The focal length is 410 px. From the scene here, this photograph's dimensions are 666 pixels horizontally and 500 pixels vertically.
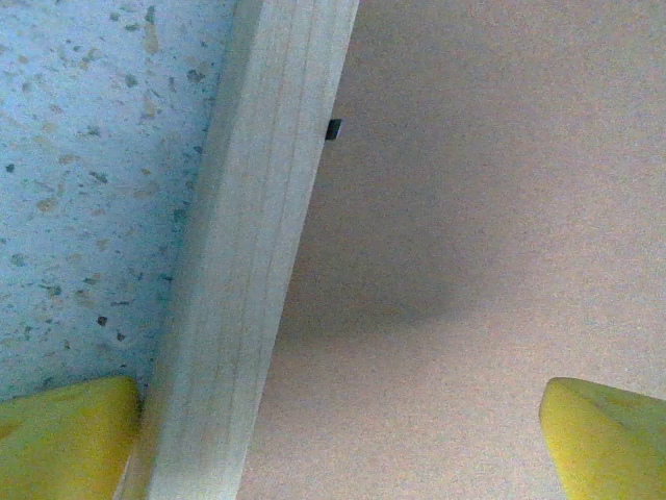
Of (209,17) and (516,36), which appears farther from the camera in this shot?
(516,36)

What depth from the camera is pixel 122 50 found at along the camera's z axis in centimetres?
8.2

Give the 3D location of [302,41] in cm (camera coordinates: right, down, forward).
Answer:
(-0.6, -4.1, 7.9)

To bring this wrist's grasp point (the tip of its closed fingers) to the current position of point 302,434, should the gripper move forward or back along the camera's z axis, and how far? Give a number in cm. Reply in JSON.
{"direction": "forward", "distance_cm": 2.3}

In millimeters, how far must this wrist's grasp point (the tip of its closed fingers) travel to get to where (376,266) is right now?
41

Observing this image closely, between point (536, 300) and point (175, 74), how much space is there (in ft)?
0.472

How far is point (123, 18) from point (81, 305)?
60 millimetres

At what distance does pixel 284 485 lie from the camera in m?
0.116

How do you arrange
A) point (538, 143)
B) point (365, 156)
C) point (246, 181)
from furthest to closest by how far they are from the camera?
point (538, 143)
point (365, 156)
point (246, 181)

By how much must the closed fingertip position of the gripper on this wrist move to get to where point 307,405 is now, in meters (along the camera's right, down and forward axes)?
(-0.009, 0.010, 0.022)

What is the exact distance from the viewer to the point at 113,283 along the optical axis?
0.088 metres

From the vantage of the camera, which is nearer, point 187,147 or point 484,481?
point 187,147

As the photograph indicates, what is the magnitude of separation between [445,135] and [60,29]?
0.323ft

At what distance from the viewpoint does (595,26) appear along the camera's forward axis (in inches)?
5.79

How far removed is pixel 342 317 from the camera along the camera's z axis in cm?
11.6

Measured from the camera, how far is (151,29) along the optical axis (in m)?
0.084

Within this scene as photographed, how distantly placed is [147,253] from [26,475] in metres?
0.044

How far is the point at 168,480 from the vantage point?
0.081 m

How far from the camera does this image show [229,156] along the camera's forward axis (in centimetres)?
7.6

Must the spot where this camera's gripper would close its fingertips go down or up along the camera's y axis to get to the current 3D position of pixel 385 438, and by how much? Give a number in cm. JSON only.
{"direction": "down", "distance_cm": 2.7}

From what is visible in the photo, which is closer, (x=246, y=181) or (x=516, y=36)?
(x=246, y=181)

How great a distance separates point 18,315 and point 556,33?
0.175m

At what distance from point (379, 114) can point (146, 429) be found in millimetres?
97

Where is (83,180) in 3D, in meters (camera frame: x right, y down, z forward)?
(-0.051, -0.014, 0.082)

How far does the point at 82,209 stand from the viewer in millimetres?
83

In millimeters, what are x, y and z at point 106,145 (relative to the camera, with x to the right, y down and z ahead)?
(-47, -22, 83)

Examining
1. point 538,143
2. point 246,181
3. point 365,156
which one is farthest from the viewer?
point 538,143
